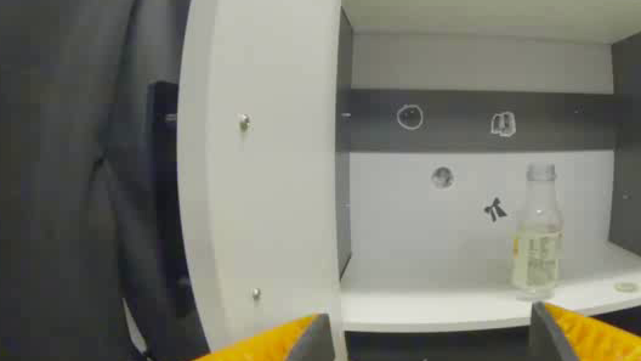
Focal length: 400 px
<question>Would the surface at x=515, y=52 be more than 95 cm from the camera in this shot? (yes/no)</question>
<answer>no</answer>
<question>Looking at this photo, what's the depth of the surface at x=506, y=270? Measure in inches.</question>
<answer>22.2 in</answer>
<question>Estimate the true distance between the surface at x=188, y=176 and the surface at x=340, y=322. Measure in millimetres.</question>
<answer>331 mm</answer>
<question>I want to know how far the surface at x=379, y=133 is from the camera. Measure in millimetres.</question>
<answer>679 mm</answer>
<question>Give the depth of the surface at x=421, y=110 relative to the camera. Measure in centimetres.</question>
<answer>65.7 cm</answer>
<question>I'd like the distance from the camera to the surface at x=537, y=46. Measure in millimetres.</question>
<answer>591 mm</answer>
